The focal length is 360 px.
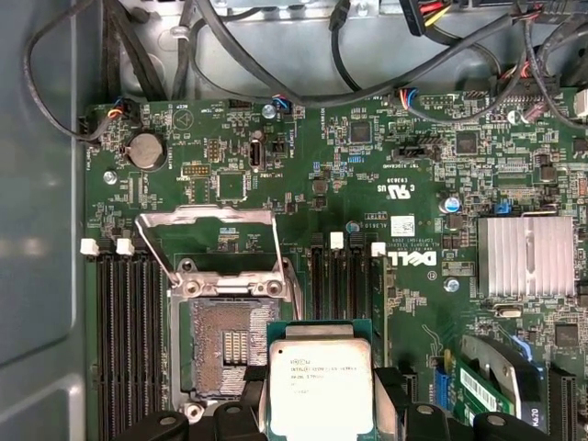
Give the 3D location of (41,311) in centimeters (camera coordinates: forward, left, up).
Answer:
(18.3, 12.9, -4.4)

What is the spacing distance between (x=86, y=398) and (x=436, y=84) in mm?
279

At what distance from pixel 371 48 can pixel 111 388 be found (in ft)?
0.833

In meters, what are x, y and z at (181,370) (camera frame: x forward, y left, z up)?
(0.209, 0.065, -0.084)

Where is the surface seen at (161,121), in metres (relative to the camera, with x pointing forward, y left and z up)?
(0.212, 0.078, 0.061)

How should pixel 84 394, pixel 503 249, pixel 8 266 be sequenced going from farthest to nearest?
pixel 84 394 > pixel 503 249 > pixel 8 266

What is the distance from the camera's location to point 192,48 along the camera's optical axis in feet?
0.729

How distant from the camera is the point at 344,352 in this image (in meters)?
0.144

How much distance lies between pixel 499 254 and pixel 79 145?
0.242m

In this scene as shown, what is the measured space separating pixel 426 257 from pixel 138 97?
20.1 cm

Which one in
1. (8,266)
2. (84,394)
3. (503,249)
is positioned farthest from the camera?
(84,394)

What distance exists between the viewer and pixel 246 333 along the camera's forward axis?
0.666ft

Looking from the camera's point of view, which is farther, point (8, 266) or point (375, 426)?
point (8, 266)

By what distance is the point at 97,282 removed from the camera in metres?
0.209

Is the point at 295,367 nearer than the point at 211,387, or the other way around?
the point at 295,367

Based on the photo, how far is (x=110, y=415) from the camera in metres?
0.211

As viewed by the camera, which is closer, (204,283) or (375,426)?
(375,426)

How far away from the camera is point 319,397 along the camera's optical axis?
142 mm

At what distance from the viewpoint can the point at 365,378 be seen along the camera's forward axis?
0.142 meters

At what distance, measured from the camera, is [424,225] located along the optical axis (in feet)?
0.660

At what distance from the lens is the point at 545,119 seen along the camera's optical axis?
197 mm

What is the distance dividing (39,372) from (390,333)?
0.602ft
